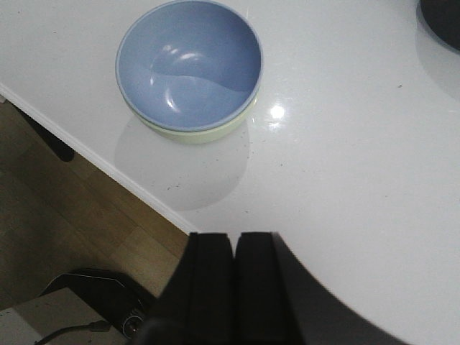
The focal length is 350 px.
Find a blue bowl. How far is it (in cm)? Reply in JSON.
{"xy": [189, 57], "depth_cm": 38.3}
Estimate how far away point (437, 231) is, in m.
0.34
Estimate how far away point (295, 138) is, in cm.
37.6
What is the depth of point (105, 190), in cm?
117.3
